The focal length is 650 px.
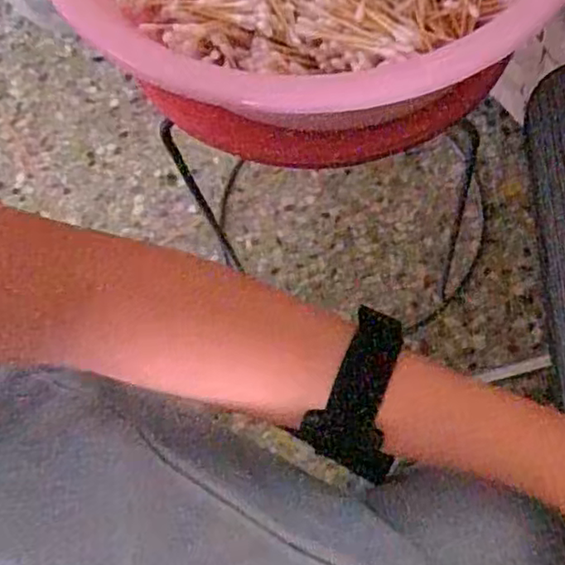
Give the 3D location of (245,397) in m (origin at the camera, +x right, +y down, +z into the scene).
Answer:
(-0.013, 0.048, 0.296)

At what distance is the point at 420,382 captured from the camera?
271mm

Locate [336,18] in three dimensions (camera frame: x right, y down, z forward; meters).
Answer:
(0.033, -0.153, 0.363)

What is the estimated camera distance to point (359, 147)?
0.441m

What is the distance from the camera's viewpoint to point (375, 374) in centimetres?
30.7

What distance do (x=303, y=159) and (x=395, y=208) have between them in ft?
1.458

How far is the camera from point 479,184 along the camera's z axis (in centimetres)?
86.2

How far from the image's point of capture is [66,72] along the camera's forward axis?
1005mm

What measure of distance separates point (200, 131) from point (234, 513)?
0.259 m

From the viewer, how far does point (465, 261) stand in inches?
32.97

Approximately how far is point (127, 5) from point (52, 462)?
0.257m

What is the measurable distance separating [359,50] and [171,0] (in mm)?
120

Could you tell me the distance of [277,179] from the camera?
3.011 feet

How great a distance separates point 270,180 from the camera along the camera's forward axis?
0.913 m

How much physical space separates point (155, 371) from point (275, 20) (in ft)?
0.681

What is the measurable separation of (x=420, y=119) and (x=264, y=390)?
22.9 centimetres

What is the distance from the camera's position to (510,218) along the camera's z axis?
0.829m

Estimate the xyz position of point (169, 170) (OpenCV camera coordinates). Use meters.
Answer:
(-0.151, -0.164, 0.939)
